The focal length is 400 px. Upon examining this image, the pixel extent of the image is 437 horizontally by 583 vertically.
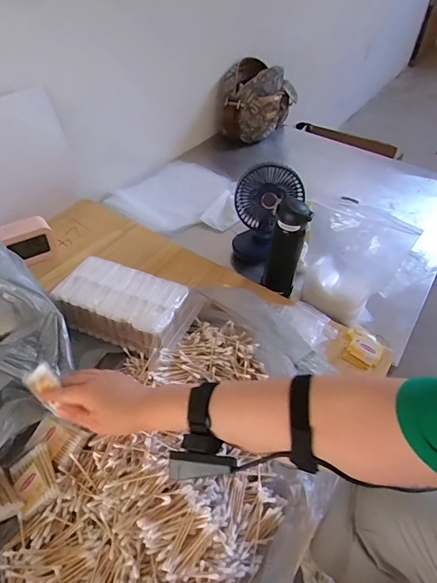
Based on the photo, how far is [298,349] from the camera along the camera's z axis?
60.5cm

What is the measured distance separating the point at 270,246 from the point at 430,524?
57.9 cm

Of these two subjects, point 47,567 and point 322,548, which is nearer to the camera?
point 47,567

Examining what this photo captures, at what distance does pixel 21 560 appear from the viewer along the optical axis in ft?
1.489

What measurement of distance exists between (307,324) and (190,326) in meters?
0.206

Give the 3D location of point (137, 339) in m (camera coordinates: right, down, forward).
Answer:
(-0.129, 0.076, 0.631)

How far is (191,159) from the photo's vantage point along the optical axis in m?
1.317

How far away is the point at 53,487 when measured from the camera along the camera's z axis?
19.80 inches

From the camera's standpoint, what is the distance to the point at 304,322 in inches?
27.94

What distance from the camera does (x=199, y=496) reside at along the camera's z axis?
1.582 ft

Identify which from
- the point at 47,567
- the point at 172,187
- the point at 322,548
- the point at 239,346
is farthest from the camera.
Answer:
the point at 172,187

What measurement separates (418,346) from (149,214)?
1052 mm

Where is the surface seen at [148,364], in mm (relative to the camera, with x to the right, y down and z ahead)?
(-109, 113, 620)

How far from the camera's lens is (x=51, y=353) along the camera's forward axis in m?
0.582

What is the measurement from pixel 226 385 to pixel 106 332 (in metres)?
0.303

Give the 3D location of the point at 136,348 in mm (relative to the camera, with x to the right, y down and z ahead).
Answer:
(-135, 94, 656)

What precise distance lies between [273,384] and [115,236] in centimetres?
58.1

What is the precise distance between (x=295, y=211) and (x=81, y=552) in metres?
0.593

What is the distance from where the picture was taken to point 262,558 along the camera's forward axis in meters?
0.474

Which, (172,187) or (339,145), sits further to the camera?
(339,145)

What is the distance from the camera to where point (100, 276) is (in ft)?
2.283

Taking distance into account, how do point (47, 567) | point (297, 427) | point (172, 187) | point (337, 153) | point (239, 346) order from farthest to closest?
1. point (337, 153)
2. point (172, 187)
3. point (239, 346)
4. point (47, 567)
5. point (297, 427)

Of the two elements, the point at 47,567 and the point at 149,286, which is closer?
the point at 47,567
